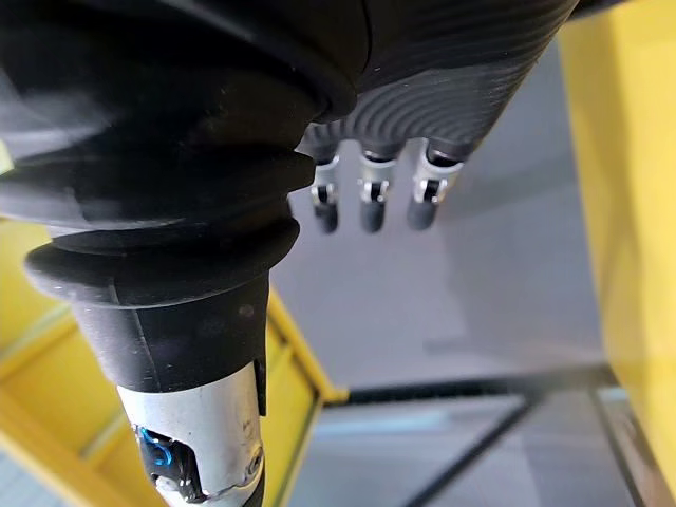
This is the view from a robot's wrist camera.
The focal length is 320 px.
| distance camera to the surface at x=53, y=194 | 0.049 m. |
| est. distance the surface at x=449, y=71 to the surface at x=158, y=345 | 0.098 m. |
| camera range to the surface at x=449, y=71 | 0.080 m. |
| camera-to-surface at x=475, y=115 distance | 0.099 m. |
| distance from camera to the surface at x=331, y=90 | 0.065 m. |
